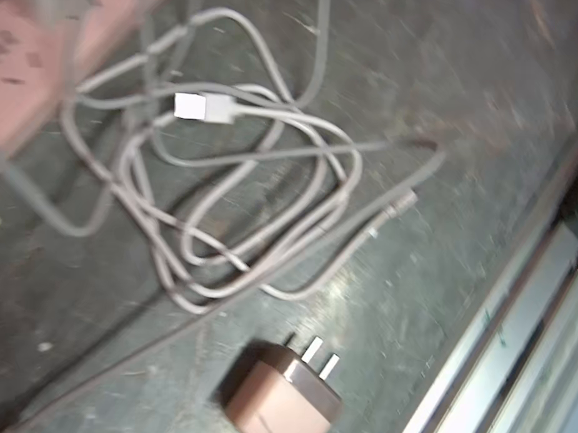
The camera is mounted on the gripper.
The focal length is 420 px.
the spot at pixel (400, 407) camera range: 26.1 cm
spatial distance the spot at pixel (449, 392) to the spot at pixel (490, 97): 19.1 cm
depth reading for the spot at pixel (86, 29): 19.1 cm
measured distance the spot at pixel (400, 407) to the spot at pixel (515, 226): 14.3 cm
less depth (the spot at pixel (449, 392) vs the spot at pixel (515, 226)): The spot at pixel (449, 392)
the spot at pixel (577, 205) depth: 33.0 cm
the spot at pixel (34, 387)-to-spot at pixel (490, 97) depth gap: 14.9 cm
